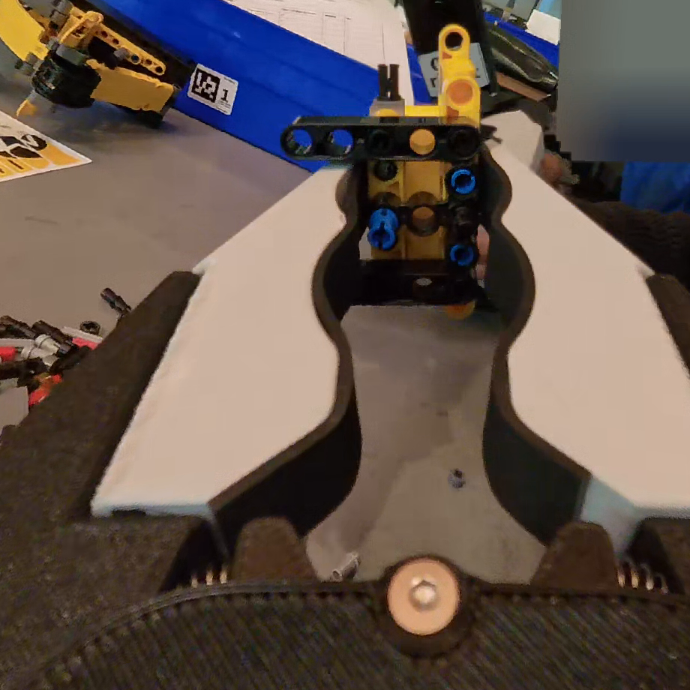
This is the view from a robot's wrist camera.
- depth to the yellow-black block at pixel (418, 211): 122 mm
- the spot at pixel (484, 56) camera depth: 327 mm
- depth reading for the spot at pixel (87, 466): 76 mm
- the spot at pixel (290, 544) depth: 66 mm
